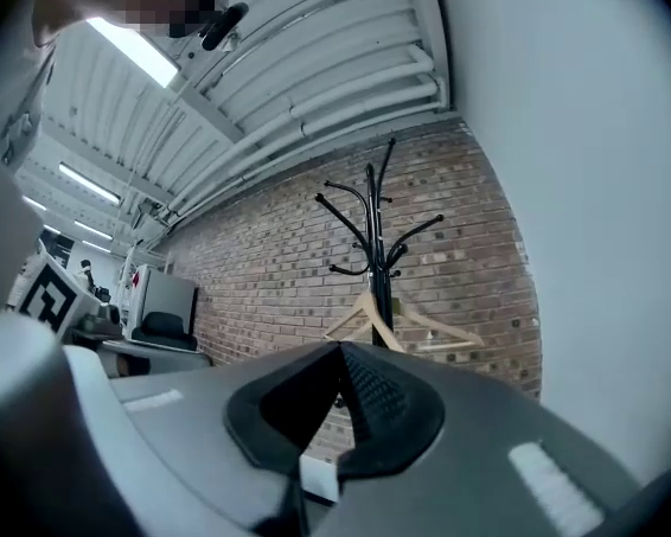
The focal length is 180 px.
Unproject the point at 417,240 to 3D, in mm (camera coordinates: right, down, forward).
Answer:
(414, -140, 841)

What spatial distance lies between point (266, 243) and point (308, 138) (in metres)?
0.89

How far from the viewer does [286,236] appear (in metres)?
1.24

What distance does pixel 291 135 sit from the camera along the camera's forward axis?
1124 millimetres

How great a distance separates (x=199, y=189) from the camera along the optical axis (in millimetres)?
1743

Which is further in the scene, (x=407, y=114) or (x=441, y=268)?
(x=407, y=114)

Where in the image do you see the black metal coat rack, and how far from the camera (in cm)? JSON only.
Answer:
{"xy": [372, 224], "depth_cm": 49.6}

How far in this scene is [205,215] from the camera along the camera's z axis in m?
2.08

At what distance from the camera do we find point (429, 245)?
2.650 feet

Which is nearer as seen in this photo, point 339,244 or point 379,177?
point 379,177

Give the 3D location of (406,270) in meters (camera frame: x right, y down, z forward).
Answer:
(0.342, 0.014, 0.834)

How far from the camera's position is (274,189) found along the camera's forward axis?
147.8cm

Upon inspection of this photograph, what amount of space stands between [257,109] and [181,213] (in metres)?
1.83

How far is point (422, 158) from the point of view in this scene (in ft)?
3.05

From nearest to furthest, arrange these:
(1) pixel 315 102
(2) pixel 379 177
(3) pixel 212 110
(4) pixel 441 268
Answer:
(2) pixel 379 177 → (4) pixel 441 268 → (1) pixel 315 102 → (3) pixel 212 110

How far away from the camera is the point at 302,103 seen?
0.90 m

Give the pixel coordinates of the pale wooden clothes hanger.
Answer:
(352, 315)

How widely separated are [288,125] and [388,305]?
158.9cm

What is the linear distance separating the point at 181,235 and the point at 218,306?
1968mm
